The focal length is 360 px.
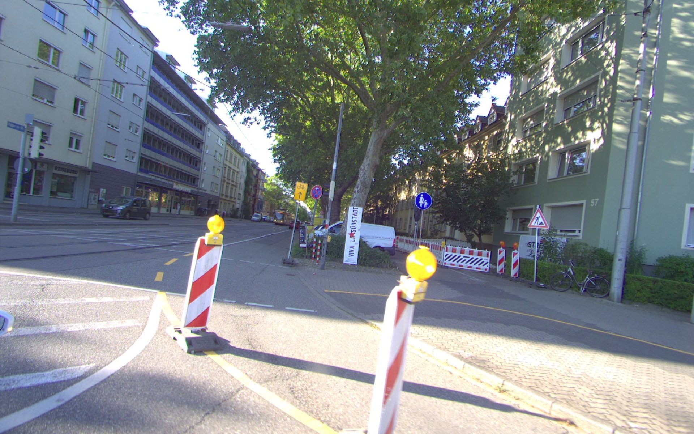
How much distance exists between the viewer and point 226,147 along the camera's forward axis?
69.8 meters

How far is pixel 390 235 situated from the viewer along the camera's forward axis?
1965cm

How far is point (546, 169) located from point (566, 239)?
5.10 m

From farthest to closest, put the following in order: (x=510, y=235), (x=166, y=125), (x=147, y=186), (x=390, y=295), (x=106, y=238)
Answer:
(x=166, y=125) → (x=147, y=186) → (x=510, y=235) → (x=106, y=238) → (x=390, y=295)

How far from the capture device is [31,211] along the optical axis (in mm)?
23070

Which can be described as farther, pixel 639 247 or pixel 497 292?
pixel 639 247

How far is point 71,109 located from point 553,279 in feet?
114

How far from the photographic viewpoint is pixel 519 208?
2198 centimetres

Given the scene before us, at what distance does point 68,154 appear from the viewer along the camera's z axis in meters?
28.4

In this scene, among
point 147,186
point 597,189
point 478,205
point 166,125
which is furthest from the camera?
point 166,125

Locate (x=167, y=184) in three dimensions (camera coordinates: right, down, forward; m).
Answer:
(-23.43, -5.32, 46.27)

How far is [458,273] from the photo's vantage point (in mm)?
16224

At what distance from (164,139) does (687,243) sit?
158 feet

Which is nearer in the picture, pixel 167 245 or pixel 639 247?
pixel 167 245

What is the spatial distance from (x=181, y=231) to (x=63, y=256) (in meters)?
13.6

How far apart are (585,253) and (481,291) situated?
17.3ft

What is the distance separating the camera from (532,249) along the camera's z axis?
18.4 m

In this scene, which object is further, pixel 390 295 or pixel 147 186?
pixel 147 186

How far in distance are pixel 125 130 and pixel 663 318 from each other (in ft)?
137

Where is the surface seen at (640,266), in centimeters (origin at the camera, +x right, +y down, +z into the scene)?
(1120, 144, 1369)

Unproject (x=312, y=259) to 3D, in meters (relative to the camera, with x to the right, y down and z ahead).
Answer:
(-1.39, 1.23, 13.97)

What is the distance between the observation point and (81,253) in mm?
9255

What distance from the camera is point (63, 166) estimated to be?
2642 centimetres
